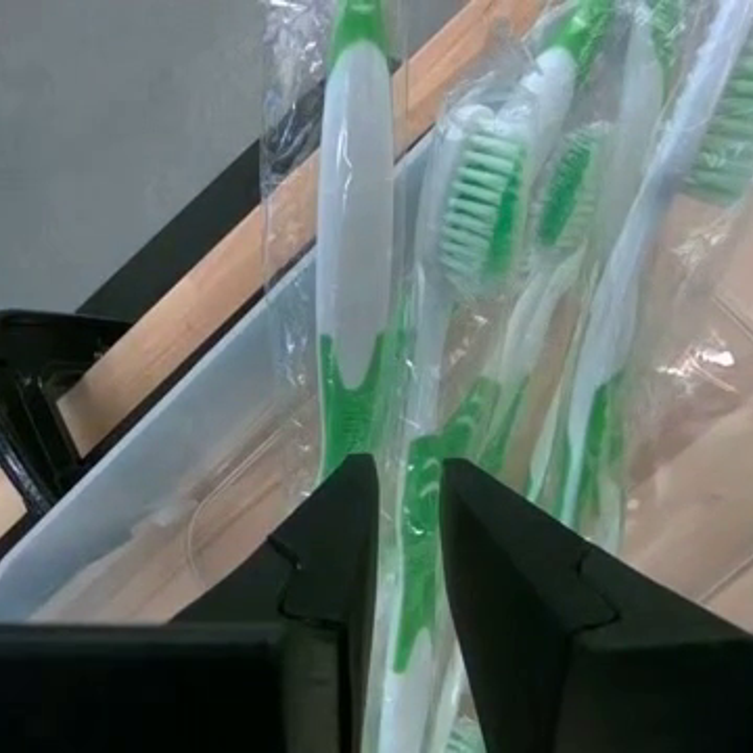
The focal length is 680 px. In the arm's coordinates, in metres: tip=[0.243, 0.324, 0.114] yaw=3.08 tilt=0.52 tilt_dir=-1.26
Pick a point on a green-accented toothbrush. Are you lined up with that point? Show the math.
Green-accented toothbrush: at (354, 239)
Going straight down, the gripper lands at: (429, 493)
Gap right in the image ≈ -0.009 m
Gap up in the image ≈ 0.045 m
Image right, in the arm's axes = (cos(yaw), sin(yaw)) = (cos(3.08), sin(3.08)) = (-0.998, 0.062)
Image up, in the arm's axes = (-sin(yaw), cos(yaw)) = (-0.062, -0.998)
Move = gap right × image right + gap up × image up = -0.009 × (-0.998, 0.062) + 0.045 × (-0.062, -0.998) = (0.006, -0.045) m
Goal = tip + move = (0.243, 0.324) + (0.006, -0.045) = (0.249, 0.279) m
Length of the move = √(0.006² + (-0.045)²) = 0.045 m
Lined up (within 0.02 m)? 0.045 ≥ 0.02, so no
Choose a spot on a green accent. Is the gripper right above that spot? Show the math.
Green accent: at (354, 404)
Going straight down, the gripper lands at: (429, 493)
Gap right in the image ≈ -0.013 m
Gap up in the image ≈ 0.017 m
Image right, in the arm's axes = (cos(yaw), sin(yaw)) = (cos(3.08), sin(3.08)) = (-0.998, 0.062)
Image up, in the arm's axes = (-sin(yaw), cos(yaw)) = (-0.062, -0.998)
Move = gap right × image right + gap up × image up = -0.013 × (-0.998, 0.062) + 0.017 × (-0.062, -0.998) = (0.012, -0.018) m
Goal = tip + move = (0.243, 0.324) + (0.012, -0.018) = (0.255, 0.306) m
Length of the move = √(0.012² + (-0.018)²) = 0.022 m
Lined up (within 0.02 m)? 0.022 ≥ 0.02, so no
